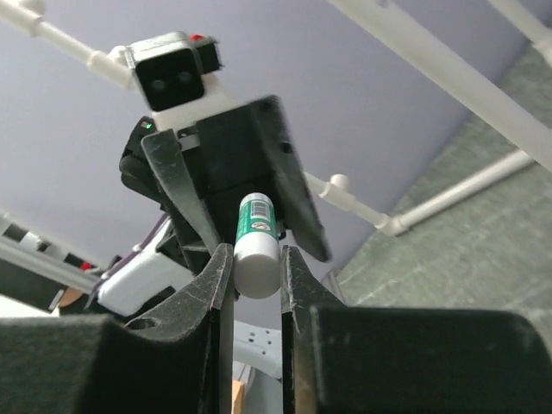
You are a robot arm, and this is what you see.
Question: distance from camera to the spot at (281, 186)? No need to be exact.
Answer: Approx. 226 millimeters.

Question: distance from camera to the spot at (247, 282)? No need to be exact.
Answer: Approx. 140 millimeters.

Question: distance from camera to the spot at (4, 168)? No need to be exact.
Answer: Approx. 812 millimeters.

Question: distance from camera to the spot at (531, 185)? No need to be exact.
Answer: Approx. 542 millimeters.

